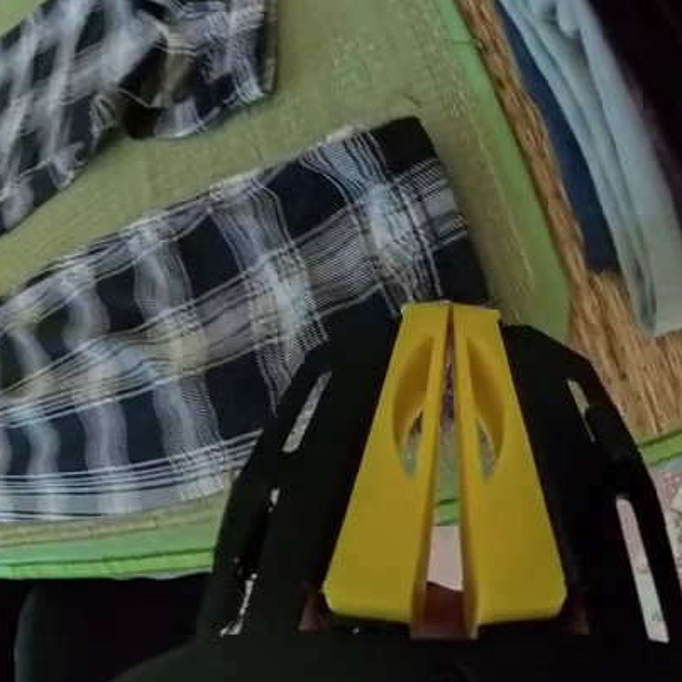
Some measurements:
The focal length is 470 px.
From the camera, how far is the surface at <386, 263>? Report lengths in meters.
0.199 m
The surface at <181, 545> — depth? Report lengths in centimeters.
24.4 cm
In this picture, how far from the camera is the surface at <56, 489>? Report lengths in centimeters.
27.7 cm
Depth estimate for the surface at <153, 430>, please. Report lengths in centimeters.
24.9 cm
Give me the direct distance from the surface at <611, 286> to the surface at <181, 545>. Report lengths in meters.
0.251 m
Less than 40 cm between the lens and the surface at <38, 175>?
Yes
